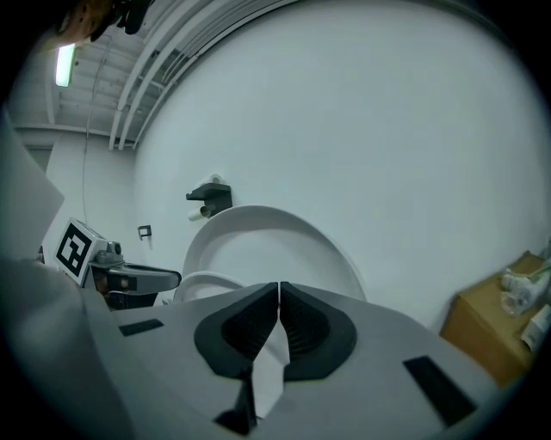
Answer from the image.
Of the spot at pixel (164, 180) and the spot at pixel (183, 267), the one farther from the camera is the spot at pixel (164, 180).
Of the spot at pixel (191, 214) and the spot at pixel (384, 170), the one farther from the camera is the spot at pixel (191, 214).
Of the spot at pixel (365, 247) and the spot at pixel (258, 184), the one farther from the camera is the spot at pixel (258, 184).
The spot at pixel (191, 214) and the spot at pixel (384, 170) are 617mm apart.
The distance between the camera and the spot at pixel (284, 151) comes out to 370mm.
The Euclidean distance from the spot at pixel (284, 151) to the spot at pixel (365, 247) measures 354mm.
